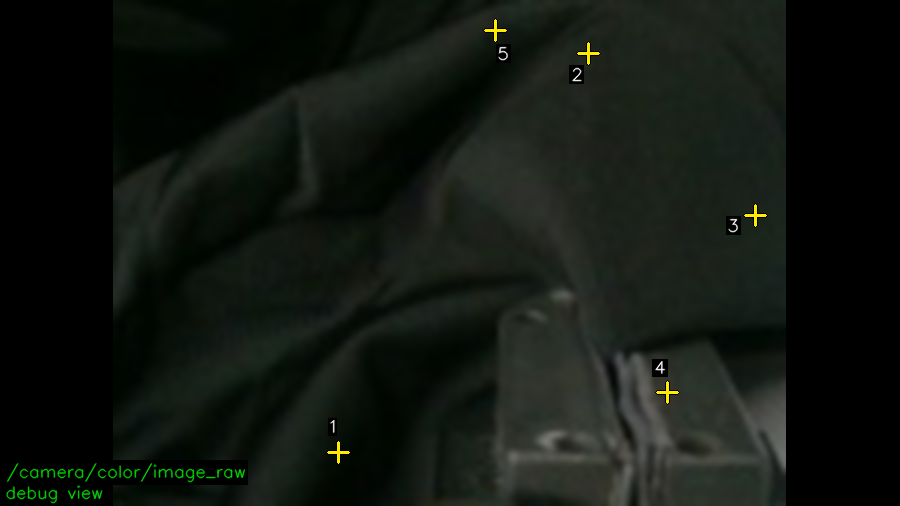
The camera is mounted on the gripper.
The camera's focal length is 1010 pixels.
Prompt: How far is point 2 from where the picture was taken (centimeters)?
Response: 13.6 centimetres

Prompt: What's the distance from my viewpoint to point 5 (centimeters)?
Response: 15.4 centimetres

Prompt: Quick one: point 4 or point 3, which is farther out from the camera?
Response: Point 3

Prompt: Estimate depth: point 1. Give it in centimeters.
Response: 14.6 centimetres

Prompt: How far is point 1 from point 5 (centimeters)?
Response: 6.7 centimetres

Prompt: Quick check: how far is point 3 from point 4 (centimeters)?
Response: 3.5 centimetres

